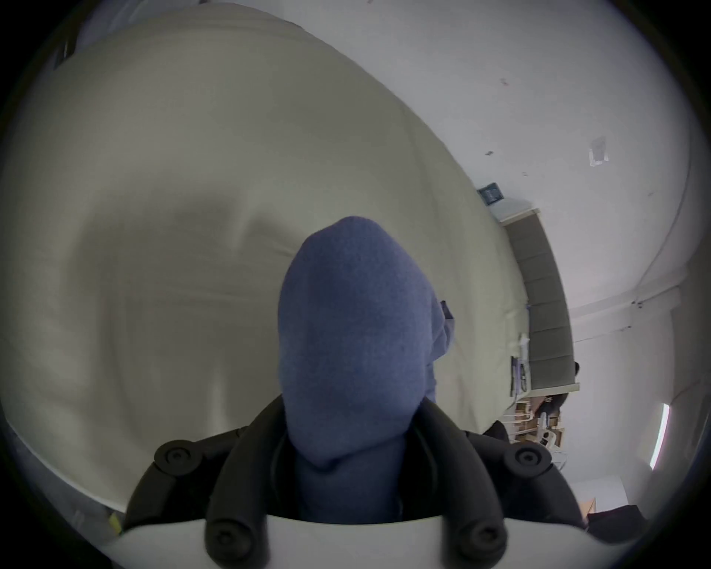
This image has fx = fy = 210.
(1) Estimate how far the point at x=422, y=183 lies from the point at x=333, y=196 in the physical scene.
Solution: Approximately 268 mm
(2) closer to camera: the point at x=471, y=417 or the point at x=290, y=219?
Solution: The point at x=290, y=219
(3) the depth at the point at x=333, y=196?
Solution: Approximately 203 mm
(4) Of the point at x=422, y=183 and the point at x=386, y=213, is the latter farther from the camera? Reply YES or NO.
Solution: NO
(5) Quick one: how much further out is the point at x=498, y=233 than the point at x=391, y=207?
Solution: Approximately 719 mm
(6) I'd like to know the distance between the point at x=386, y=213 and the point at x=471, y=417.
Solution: Approximately 389 mm
